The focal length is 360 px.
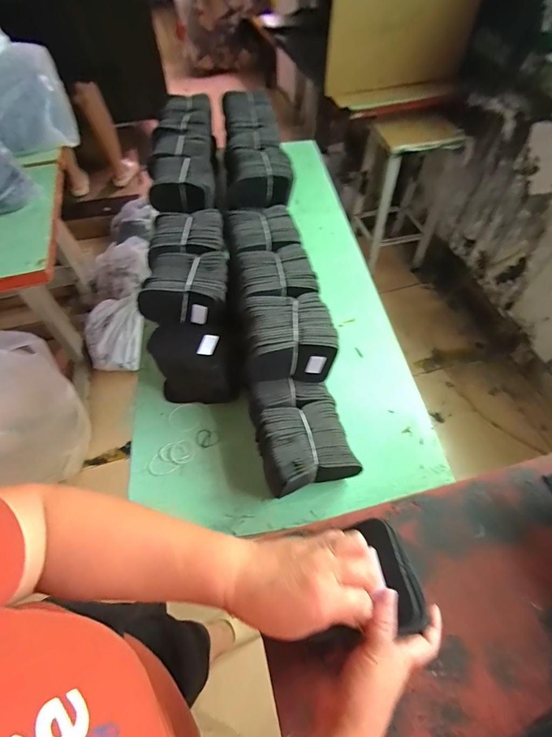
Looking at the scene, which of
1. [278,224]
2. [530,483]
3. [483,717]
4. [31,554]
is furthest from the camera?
[278,224]

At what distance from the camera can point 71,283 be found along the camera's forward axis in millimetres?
1654

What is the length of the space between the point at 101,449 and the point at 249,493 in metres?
1.025

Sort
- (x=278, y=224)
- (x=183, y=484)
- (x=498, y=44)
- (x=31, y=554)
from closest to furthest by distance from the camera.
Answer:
(x=31, y=554)
(x=183, y=484)
(x=278, y=224)
(x=498, y=44)

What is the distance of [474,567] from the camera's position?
45.0cm

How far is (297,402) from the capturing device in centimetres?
58.0

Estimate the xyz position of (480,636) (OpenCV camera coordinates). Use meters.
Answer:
(0.233, 0.306, 0.413)

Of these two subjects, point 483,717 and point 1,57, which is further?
point 1,57

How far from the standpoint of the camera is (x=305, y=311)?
0.572 metres

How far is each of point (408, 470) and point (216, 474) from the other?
317 mm

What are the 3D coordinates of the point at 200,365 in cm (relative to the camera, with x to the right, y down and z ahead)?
(-12.4, -0.5, 59.4)

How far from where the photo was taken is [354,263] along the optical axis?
86.9cm

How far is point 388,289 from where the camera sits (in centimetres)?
192.1

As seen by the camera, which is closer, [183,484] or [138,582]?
[138,582]

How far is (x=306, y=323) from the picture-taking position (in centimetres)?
56.0

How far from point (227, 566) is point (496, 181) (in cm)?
169.6

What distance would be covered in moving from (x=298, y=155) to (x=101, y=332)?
1.056 m

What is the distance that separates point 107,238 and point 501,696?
2.243 metres

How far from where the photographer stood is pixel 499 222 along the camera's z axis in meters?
1.443

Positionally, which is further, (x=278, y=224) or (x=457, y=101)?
(x=457, y=101)

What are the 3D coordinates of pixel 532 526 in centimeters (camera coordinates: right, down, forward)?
(33.4, 20.6, 47.2)

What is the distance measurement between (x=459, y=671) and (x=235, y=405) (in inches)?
18.19

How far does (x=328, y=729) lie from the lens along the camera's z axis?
28.8 cm
